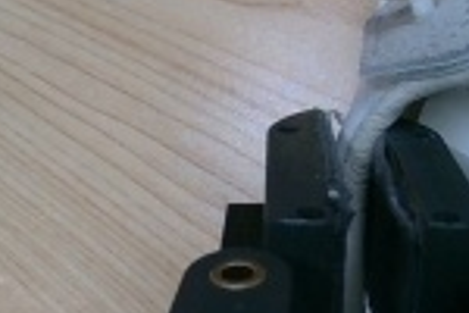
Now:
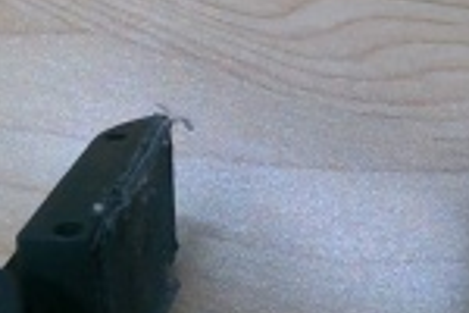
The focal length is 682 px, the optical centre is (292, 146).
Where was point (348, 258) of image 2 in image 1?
out of view
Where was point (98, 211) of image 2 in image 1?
on the gripper
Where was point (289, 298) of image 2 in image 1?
out of view
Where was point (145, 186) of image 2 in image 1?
on the gripper
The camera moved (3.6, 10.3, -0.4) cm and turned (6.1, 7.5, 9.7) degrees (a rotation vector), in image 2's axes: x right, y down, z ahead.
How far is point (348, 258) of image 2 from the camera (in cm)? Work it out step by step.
In image 1: out of view, so can't triangulate
Estimated depth ≈ 10.8 cm
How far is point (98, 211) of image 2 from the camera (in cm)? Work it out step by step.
In image 1: it moves with the camera, so can't triangulate
Estimated depth ≈ 6.6 cm
